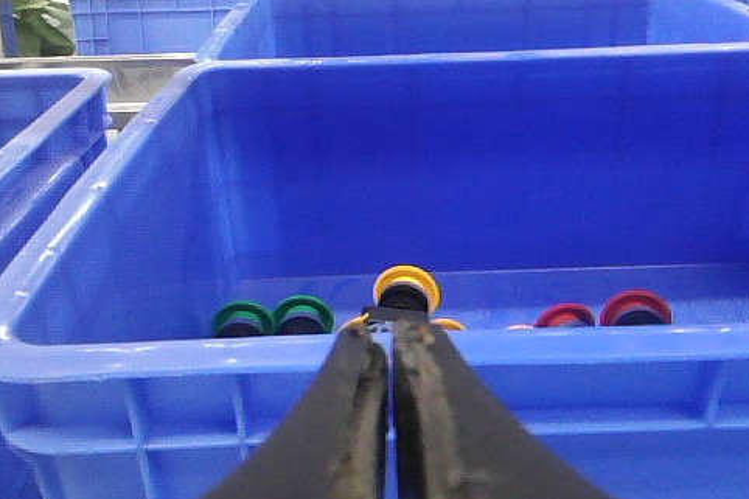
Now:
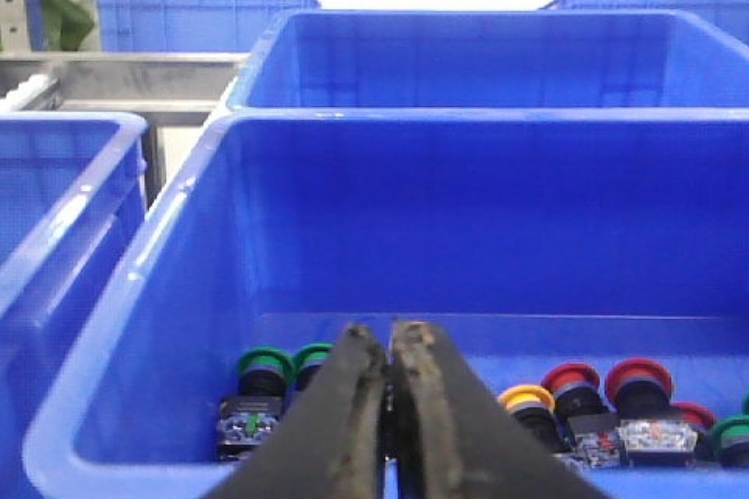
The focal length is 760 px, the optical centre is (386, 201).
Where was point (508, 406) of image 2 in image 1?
hidden
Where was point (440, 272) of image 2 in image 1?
[425, 227]
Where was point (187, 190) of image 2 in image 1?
[151, 123]
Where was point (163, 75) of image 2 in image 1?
[140, 75]
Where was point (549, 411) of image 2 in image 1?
hidden
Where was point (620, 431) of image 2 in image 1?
hidden
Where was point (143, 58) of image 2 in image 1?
[119, 58]
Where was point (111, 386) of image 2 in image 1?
[62, 292]
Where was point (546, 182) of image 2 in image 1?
[530, 125]
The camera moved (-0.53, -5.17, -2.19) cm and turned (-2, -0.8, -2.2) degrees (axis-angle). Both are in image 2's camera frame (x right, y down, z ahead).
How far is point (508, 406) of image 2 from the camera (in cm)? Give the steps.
In image 1: hidden, so can't triangulate
Depth ≈ 46.2 cm
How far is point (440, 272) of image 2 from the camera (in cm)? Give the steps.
In image 1: (425, 227)
Lens distortion: small
With the camera's turn undone = (425, 227) rotated by (2, 0.8, 2.2) degrees = (435, 202)
Shift in y = 202 − 272 = -70 px
Pixels from centre = 202 − 201 = 1 px
Depth = (focal length × move down − pixels from centre × move ahead) / shift = (760 × (-5.17) − 1 × (-2.19)) / (-70) = (-3929.2 − (-2.19)) / (-70) = -3927.01 / (-70) = 56.1 cm
